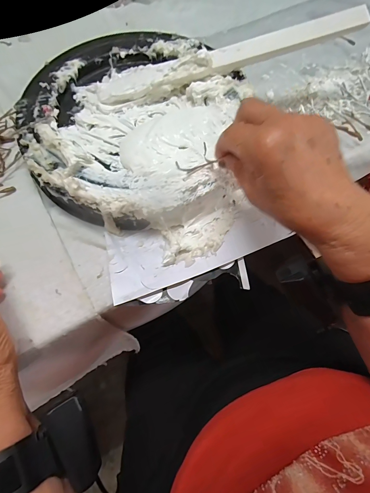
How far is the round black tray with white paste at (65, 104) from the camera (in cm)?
34.3
